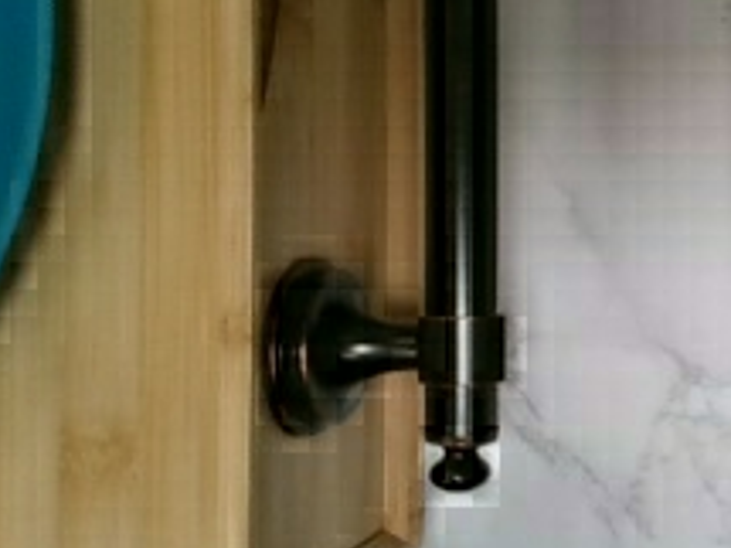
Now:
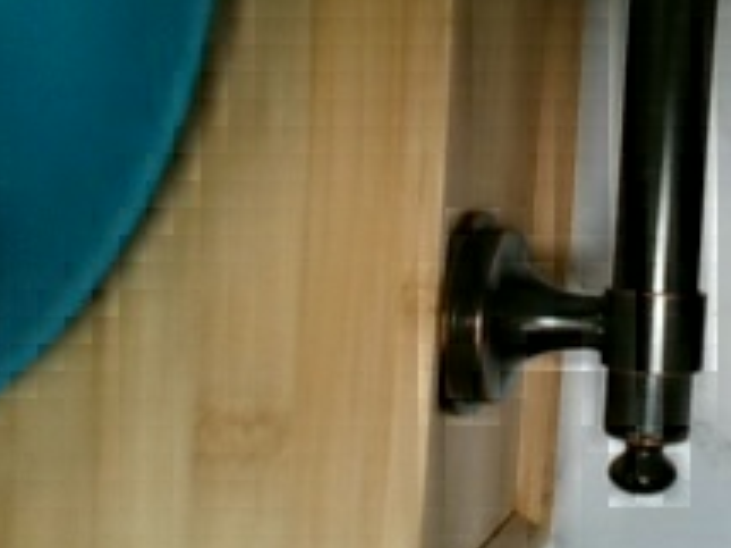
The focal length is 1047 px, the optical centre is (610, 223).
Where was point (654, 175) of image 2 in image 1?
[451, 216]
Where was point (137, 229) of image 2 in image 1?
[8, 289]
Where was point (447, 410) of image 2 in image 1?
[288, 433]
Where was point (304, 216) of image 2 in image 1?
[143, 268]
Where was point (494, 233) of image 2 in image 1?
[318, 274]
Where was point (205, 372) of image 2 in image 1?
[67, 405]
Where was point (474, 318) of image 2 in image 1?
[299, 349]
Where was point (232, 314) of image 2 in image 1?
[87, 354]
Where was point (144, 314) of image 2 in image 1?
[15, 360]
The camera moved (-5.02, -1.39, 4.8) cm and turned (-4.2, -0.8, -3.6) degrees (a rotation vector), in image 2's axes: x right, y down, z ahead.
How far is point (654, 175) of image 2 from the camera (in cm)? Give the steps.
Same point in image 1: (451, 216)
Lens distortion: small
Corrected for the turn = (451, 216) rotated by (4.2, 0.8, 3.6) degrees = (469, 130)
Parallax in x = 469 − 654 = -185 px
Pixels from centre = 469 − 610 = -141 px
Depth = (focal length × move right − pixels from centre × move ahead) / parallax = (1047 × (-5.02) − (-141) × 4.8) / (-185) = (-5255.94 − (-676.8)) / (-185) = -4579.14 / (-185) = 24.8 cm
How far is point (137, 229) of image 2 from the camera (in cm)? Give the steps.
Same point in image 1: (8, 289)
Lens distortion: small
Corrected for the turn = (8, 289) rotated by (4.2, 0.8, 3.6) degrees = (27, 175)
Parallax in x = 27 − 137 = -110 px
Pixels from centre = 27 − 610 = -583 px
Depth = (focal length × move right − pixels from centre × move ahead) / parallax = (1047 × (-5.02) − (-583) × 4.8) / (-110) = (-5255.94 − (-2798.4)) / (-110) = -2457.54 / (-110) = 22.3 cm
